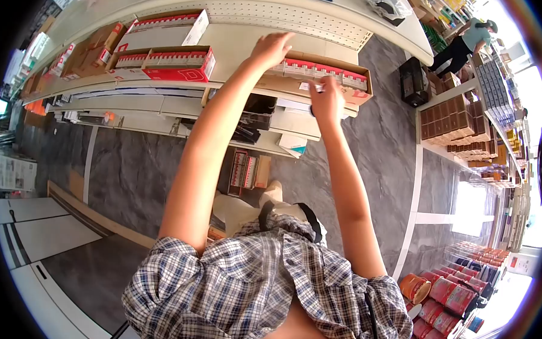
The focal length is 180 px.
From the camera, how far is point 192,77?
0.455m

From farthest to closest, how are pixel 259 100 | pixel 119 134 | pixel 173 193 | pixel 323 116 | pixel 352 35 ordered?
pixel 119 134 → pixel 259 100 → pixel 352 35 → pixel 323 116 → pixel 173 193

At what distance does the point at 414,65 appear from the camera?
1.369m

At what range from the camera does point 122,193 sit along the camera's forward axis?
132.1cm

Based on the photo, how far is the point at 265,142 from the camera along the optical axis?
1.276 m

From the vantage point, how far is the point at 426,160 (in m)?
1.603

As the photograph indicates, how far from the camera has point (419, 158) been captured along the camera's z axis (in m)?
1.576

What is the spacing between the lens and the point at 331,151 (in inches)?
14.86

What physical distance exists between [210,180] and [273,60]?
285 millimetres

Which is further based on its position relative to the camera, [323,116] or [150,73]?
[150,73]

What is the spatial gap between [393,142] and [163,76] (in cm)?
195.9

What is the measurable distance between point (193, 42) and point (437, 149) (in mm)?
2490

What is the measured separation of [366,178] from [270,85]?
4.495 ft

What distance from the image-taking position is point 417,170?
160.2 centimetres

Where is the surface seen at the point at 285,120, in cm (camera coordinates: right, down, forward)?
(7.1, -24.4, 89.6)

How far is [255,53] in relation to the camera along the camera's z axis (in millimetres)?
351

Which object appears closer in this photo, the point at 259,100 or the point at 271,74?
the point at 271,74

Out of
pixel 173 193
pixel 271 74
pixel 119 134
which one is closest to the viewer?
pixel 173 193

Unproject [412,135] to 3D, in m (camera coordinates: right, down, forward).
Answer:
(1.602, -0.381, 1.614)

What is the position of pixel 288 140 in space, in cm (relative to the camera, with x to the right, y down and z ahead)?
(12.2, -20.5, 129.6)

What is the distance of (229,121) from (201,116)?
5.3 cm

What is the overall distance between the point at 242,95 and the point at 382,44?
287.2 centimetres
